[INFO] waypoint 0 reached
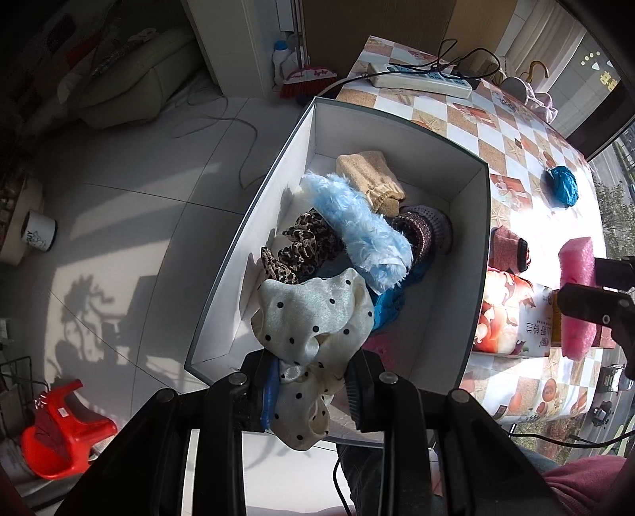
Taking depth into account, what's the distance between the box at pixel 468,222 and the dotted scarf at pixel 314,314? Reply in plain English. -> The vector from the box at pixel 468,222 to the dotted scarf at pixel 314,314 has a length of 222mm.
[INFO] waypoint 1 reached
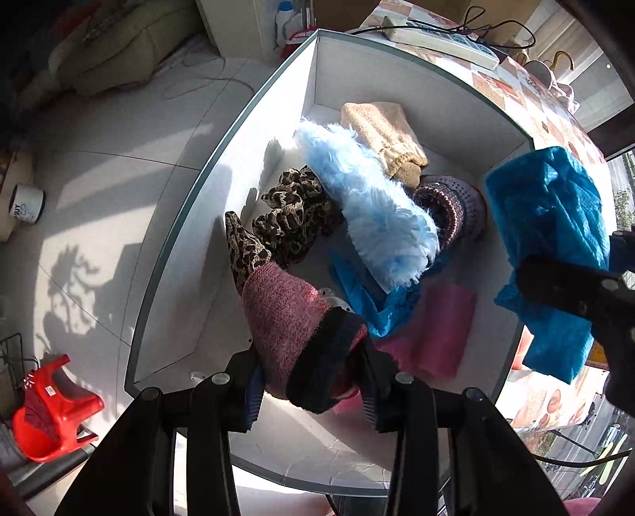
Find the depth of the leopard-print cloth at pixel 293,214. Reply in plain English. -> Seen from the camera, the leopard-print cloth at pixel 293,214 lies at a depth of 151mm.
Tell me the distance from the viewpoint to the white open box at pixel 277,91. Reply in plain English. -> The z-distance from the camera to the white open box at pixel 277,91 is 131mm.
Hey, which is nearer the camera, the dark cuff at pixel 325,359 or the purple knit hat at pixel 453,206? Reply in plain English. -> Comparing the dark cuff at pixel 325,359 with the purple knit hat at pixel 453,206, the nearer to the camera is the dark cuff.
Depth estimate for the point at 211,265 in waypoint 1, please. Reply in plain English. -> The point at 211,265 in waypoint 1 has a depth from the camera of 165mm.
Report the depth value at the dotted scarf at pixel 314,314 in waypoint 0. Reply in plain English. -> The depth at the dotted scarf at pixel 314,314 in waypoint 0 is 91mm.
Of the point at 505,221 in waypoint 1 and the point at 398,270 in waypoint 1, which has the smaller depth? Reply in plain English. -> Of the point at 505,221 in waypoint 1 and the point at 398,270 in waypoint 1, the lower depth value goes to the point at 505,221 in waypoint 1.
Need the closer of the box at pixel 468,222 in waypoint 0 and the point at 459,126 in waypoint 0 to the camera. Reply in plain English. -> The box at pixel 468,222 in waypoint 0 and the point at 459,126 in waypoint 0 differ in depth, and the closer of them is the box at pixel 468,222 in waypoint 0.
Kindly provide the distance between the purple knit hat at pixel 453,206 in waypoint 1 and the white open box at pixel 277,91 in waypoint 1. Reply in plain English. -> The distance separating the purple knit hat at pixel 453,206 in waypoint 1 and the white open box at pixel 277,91 in waypoint 1 is roughly 142mm.
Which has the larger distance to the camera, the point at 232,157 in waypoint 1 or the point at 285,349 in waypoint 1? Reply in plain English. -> Between the point at 232,157 in waypoint 1 and the point at 285,349 in waypoint 1, the object deeper in the scene is the point at 232,157 in waypoint 1.
